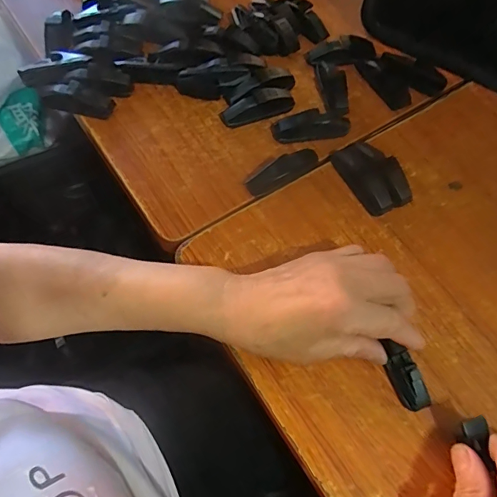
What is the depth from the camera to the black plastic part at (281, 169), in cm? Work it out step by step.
Edges: (246, 189), (316, 152)
Physical size across the view: about 7.2 cm
Apparent size = sqrt((316 - 246)^2 + (189 - 152)^2) = 79 px
Focal length: about 420 px
Depth = focal length * physical size / apparent size = 420 * 7.2 / 79 = 38.3 cm
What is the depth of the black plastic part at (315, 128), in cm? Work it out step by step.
Edges: (270, 129), (349, 121)
Physical size across the view: about 7.8 cm
Apparent size = sqrt((349 - 270)^2 + (129 - 121)^2) = 79 px
Depth = focal length * physical size / apparent size = 420 * 7.8 / 79 = 41.5 cm
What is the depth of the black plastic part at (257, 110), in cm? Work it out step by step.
Edges: (219, 116), (292, 95)
Physical size across the view: about 7.5 cm
Apparent size = sqrt((292 - 219)^2 + (116 - 95)^2) = 76 px
Depth = focal length * physical size / apparent size = 420 * 7.5 / 76 = 41.4 cm
